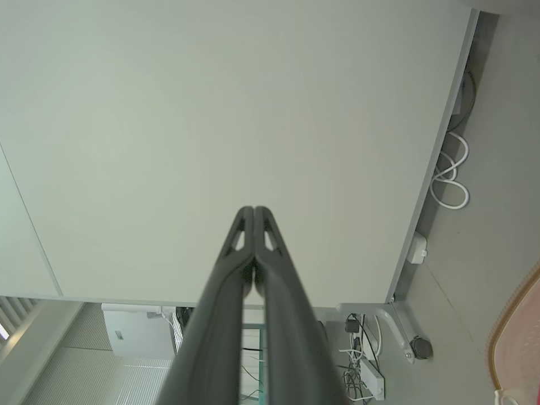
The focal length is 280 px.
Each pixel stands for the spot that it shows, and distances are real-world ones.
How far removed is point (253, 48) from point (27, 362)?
12.987 ft

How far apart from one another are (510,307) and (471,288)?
338 mm

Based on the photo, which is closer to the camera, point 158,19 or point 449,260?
point 158,19

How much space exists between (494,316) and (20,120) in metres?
1.227

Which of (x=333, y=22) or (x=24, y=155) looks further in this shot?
(x=24, y=155)

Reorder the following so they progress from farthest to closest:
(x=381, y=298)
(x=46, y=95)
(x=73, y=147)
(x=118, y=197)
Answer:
(x=381, y=298)
(x=118, y=197)
(x=73, y=147)
(x=46, y=95)

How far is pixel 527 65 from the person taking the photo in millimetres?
532

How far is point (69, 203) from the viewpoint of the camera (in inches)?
30.39

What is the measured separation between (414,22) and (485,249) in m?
0.536

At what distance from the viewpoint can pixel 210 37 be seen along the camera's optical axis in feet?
1.922

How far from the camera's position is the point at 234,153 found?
28.11 inches

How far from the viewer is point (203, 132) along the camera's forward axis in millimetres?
685

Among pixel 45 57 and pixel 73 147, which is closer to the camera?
pixel 45 57

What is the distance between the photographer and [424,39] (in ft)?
1.964

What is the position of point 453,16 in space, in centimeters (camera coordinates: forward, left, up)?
(57.9, -39.3, 39.9)

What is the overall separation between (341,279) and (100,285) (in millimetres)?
838

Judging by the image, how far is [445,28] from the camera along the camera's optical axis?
1.935ft

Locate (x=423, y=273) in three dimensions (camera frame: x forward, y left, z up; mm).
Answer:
(900, -494, -227)

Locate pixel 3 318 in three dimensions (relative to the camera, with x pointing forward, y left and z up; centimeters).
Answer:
(262.5, 278.8, -121.7)

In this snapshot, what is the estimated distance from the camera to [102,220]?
0.803 metres

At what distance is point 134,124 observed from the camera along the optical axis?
66.8cm

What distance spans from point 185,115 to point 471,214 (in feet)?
2.471

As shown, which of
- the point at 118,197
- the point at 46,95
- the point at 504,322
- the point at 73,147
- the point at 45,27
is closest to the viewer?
the point at 504,322
